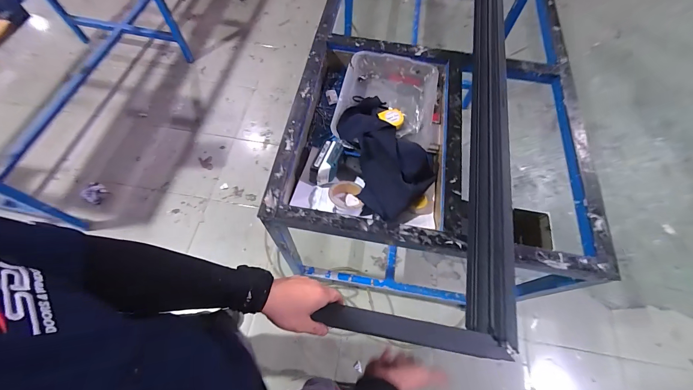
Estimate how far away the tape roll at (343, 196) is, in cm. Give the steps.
Opposite edges: (328, 191), (361, 191)
Actual size ≈ 8.5 cm
Size in pixels = 361 − 328 = 33 px
Focal length ≈ 300 px
Depth = focal length × actual size ÷ size in pixels = 300 × 8.5 ÷ 33 = 77.3 cm
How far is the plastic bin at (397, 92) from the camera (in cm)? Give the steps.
Opposite edges: (333, 116), (437, 132)
Actual size ≈ 33.1 cm
Size in pixels = √((437 − 333)² + (132 − 116)²) = 105 px
Depth = focal length × actual size ÷ size in pixels = 300 × 33.1 ÷ 105 = 94.6 cm
